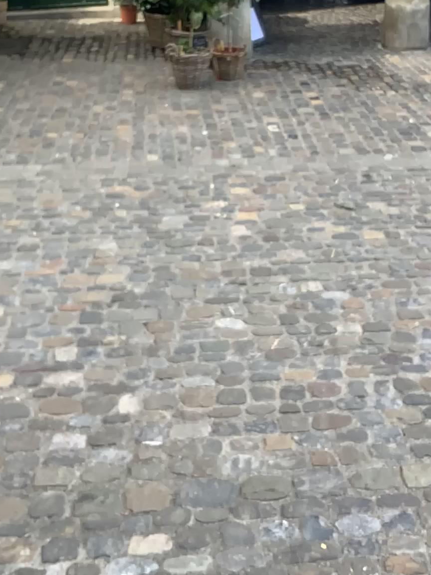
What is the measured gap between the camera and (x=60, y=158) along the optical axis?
477cm

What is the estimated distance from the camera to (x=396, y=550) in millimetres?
2009

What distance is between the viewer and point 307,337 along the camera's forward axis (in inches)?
115

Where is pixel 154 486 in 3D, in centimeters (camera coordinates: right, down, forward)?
(-16, 53, 223)

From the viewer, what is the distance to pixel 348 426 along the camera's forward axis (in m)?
2.45

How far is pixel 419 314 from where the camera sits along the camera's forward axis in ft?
10.0

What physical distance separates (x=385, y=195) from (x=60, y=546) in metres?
2.73

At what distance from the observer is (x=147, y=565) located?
1993mm

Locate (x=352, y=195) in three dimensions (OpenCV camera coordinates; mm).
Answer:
(720, -484, 4182)

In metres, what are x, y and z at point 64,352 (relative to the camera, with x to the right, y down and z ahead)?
(-0.52, 0.22, 2.84)

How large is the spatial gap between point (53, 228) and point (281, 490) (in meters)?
2.03

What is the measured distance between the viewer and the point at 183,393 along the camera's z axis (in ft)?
8.60

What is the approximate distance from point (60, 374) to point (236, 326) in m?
0.67

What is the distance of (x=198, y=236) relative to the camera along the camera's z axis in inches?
147

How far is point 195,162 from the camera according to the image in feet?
15.3
